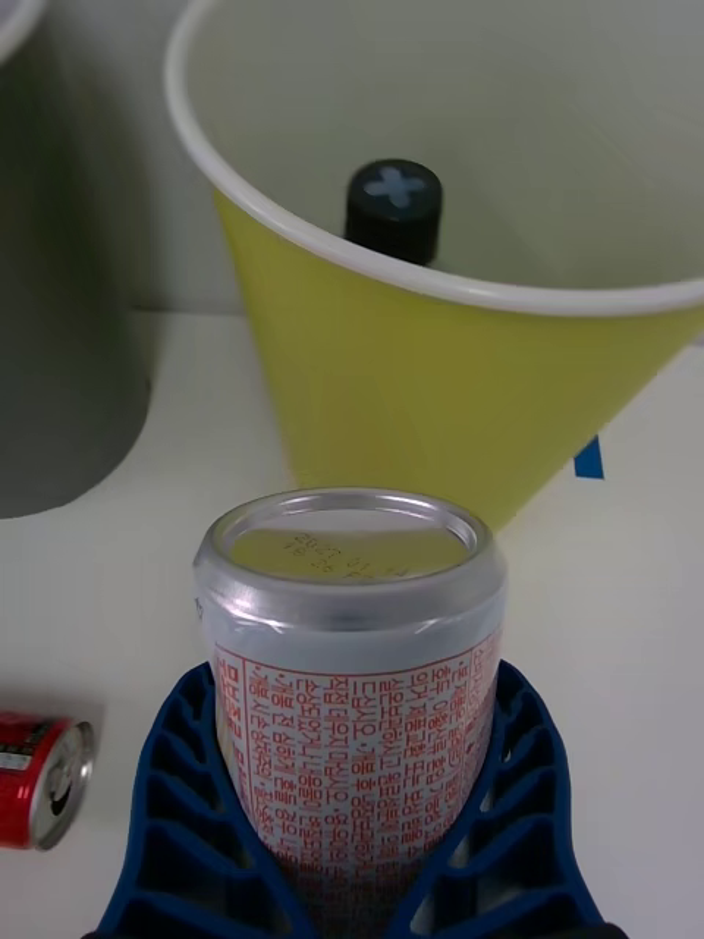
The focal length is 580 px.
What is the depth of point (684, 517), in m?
0.367
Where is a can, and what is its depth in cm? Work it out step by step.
Position in the image: (43, 773)
Edges: (46, 718), (46, 848)
Apparent size = 848 - 718 = 130 px
True size ~ 5.6 cm
Distance from the camera = focal length * true size / apparent size = 580 * 5.6 / 130 = 25.0 cm
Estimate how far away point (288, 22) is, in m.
0.217
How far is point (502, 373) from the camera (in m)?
0.160
